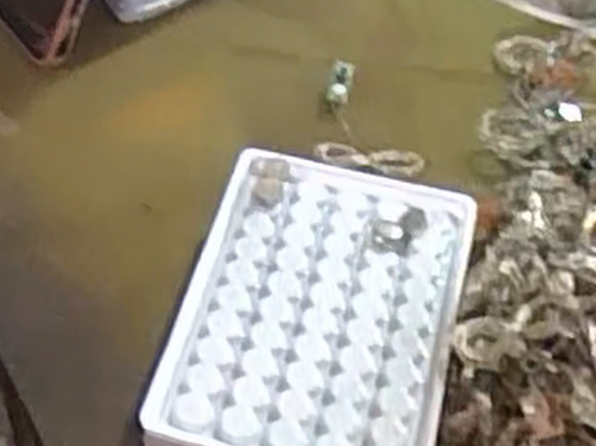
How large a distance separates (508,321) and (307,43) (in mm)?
200

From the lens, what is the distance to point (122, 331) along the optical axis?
15.72 inches

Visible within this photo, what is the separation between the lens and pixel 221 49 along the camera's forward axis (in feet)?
1.651

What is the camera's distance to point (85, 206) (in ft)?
1.441

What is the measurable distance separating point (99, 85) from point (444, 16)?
17.5cm

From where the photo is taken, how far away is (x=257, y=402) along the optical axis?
0.357 m

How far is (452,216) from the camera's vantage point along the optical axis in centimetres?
41.0

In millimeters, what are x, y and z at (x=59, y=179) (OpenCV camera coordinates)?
(-105, -19, 450)

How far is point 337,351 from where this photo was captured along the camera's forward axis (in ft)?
1.210

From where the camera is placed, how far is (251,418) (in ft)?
1.157

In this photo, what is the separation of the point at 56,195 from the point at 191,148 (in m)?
0.063

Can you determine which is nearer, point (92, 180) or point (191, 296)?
point (191, 296)

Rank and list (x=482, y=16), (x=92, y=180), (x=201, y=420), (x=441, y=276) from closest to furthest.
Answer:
(x=201, y=420) < (x=441, y=276) < (x=92, y=180) < (x=482, y=16)

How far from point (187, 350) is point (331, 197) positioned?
0.088 meters

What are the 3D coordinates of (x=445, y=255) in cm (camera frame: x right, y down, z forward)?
(5.5, 1.2, 40.2)

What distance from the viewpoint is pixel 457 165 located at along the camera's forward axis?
46.9cm

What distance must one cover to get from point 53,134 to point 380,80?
0.507 ft

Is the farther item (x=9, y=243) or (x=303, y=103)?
(x=303, y=103)

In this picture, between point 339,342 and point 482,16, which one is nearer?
point 339,342

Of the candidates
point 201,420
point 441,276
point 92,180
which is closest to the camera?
point 201,420

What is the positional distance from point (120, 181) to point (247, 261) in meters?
0.089

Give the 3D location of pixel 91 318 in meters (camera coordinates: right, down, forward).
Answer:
(-0.081, 0.037, 0.404)

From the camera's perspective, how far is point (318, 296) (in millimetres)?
383
